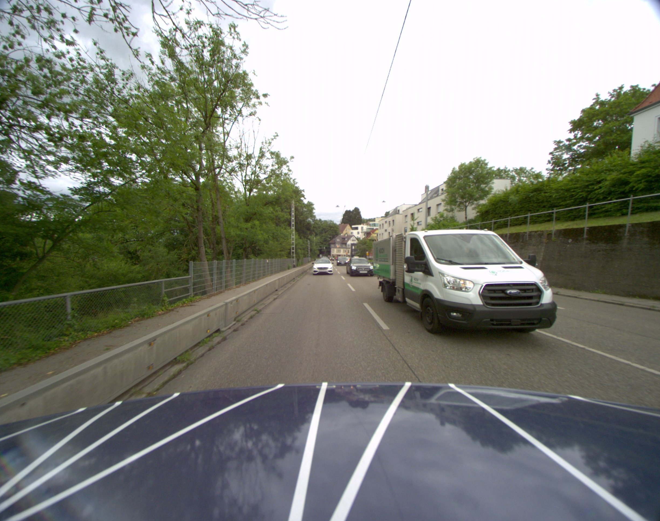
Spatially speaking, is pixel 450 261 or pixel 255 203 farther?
pixel 255 203

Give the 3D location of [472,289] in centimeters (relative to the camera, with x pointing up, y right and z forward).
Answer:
(-59, 285, 501)

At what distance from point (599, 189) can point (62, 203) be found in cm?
2154

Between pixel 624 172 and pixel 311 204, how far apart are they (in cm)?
3716

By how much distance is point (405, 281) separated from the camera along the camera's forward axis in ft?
20.3

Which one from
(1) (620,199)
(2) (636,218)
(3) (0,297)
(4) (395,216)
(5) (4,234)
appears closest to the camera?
(5) (4,234)

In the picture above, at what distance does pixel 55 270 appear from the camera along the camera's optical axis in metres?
10.9

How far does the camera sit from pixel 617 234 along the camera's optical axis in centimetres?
1047

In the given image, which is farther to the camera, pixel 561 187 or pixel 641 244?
pixel 561 187

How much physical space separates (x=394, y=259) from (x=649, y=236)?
10.3m

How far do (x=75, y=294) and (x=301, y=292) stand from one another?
10.7 meters

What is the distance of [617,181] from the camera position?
12131 mm

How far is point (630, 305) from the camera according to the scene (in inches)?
353

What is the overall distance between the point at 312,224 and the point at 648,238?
35.5m

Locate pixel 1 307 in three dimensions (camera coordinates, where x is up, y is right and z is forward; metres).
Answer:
(-0.88, -6.09, 4.45)

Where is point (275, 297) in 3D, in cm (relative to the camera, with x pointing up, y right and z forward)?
(-151, -221, 989)

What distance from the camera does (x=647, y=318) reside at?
7.43 meters

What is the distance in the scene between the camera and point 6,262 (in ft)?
15.4

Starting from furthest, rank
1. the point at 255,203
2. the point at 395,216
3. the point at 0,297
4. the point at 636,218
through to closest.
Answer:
1. the point at 395,216
2. the point at 255,203
3. the point at 636,218
4. the point at 0,297

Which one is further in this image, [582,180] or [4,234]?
[582,180]

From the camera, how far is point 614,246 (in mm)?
10544

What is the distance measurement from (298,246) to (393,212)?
3795 centimetres

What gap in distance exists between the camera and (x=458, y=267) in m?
5.86
